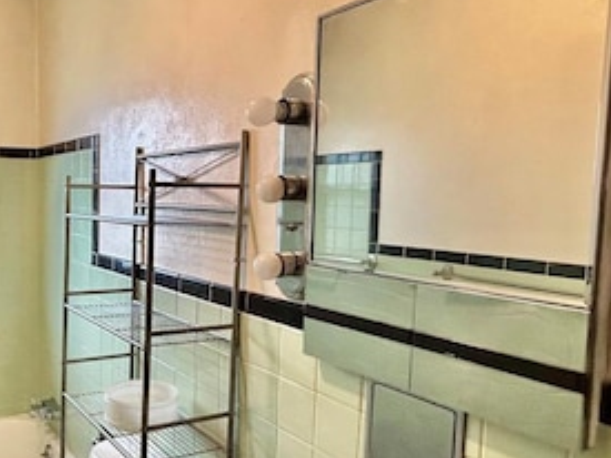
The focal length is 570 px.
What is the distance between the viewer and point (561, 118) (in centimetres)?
91

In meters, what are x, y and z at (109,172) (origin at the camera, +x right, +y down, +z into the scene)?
(-0.73, -0.21, 2.02)

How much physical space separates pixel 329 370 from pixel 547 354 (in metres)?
0.45

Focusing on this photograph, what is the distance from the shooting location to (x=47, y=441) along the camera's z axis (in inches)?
96.5

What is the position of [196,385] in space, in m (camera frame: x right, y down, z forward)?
(-0.32, 0.45, 1.60)

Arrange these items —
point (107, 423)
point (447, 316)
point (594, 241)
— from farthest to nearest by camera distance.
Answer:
point (107, 423) → point (447, 316) → point (594, 241)

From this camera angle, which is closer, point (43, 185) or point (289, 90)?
point (289, 90)

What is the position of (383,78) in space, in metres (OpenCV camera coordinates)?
(0.12, -0.27, 1.13)

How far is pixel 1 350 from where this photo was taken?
256 cm

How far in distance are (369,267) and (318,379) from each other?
0.93ft

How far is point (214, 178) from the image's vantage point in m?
1.55

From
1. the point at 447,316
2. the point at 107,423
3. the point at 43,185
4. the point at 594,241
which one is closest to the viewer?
the point at 594,241

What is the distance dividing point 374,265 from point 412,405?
0.84 ft

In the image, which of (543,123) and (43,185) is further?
(43,185)

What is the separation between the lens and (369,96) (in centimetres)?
116

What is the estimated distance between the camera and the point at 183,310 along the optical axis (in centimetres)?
166

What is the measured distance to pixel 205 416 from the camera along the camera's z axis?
1.49 m

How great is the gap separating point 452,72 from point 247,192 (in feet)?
1.85

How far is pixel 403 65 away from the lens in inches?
43.3

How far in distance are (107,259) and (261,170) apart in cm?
98

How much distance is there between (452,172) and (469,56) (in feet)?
0.60

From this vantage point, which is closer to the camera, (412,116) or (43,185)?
(412,116)

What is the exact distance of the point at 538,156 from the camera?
0.94m
